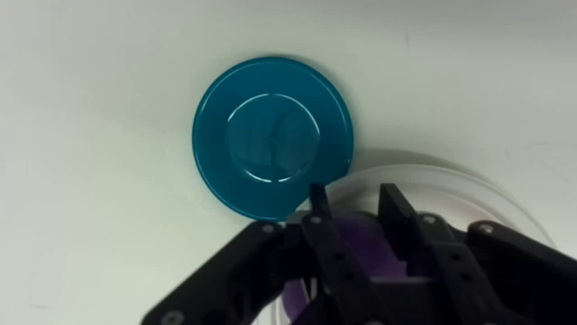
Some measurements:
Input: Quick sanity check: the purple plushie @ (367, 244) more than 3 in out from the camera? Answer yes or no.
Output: Yes.
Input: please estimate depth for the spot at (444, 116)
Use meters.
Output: The camera is 0.197 m from the spot at (444, 116).
